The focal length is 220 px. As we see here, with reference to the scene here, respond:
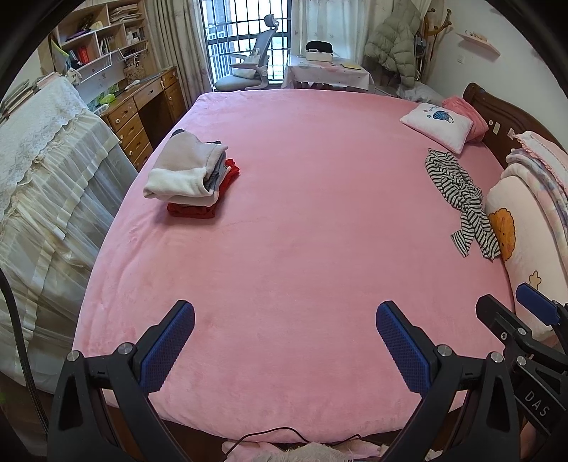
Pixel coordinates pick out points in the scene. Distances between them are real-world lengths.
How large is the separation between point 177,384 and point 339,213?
0.639 meters

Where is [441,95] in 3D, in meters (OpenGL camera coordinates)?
(1.391, 1.283, -1.211)

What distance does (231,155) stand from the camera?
31.25 inches

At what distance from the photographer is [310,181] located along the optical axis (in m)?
0.711

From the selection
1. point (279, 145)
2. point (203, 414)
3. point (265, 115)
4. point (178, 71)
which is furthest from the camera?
point (178, 71)

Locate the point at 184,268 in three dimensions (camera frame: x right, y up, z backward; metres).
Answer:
(-0.263, -0.070, -0.545)

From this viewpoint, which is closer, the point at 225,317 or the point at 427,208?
the point at 225,317

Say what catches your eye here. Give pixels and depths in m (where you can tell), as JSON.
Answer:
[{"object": "small white pillow", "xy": [438, 124], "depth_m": 0.848}, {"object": "pink folded cloth", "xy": [465, 110]}, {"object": "desk", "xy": [141, 117]}, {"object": "office chair", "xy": [248, 67], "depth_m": 1.368}, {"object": "crumpled black-and-white striped garment", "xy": [461, 198], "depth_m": 0.665}, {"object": "pink bed", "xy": [291, 213], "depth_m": 0.642}]

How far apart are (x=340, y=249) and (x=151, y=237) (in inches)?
22.24

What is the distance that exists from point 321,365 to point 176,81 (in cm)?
256.4

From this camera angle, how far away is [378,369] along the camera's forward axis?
409 millimetres

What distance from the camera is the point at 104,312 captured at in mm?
457

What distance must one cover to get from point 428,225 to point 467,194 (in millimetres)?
320

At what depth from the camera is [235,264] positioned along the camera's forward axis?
0.555 meters

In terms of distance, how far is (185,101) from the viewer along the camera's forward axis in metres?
1.874

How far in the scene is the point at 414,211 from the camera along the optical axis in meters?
0.654

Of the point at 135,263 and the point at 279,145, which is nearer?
the point at 135,263

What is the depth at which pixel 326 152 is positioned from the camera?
803mm
